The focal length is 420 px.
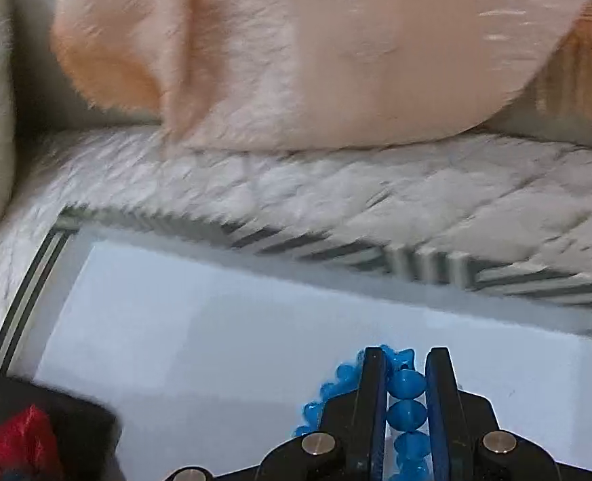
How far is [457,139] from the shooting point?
0.661 ft

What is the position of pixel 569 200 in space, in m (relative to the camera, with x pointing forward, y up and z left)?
(0.157, 0.019, -0.120)

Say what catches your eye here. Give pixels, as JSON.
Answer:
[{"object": "blue bead bracelet", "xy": [405, 409]}]

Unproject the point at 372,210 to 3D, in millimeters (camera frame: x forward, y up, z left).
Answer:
(199, 14, -37)

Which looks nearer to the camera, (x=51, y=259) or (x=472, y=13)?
(x=472, y=13)

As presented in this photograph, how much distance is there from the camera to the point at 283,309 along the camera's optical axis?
179mm

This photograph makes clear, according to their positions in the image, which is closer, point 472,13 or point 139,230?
point 472,13

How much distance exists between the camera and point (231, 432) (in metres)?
0.157

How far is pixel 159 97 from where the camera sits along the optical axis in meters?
0.295

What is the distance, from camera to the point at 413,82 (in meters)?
0.166

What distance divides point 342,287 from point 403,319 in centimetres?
2.8

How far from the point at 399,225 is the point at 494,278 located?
0.229 feet

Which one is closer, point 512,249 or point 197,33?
point 512,249

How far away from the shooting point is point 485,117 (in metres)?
0.167

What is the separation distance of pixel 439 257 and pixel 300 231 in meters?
0.051

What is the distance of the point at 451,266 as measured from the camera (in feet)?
0.418

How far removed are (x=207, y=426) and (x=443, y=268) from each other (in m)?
0.116

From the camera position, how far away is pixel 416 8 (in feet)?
0.454
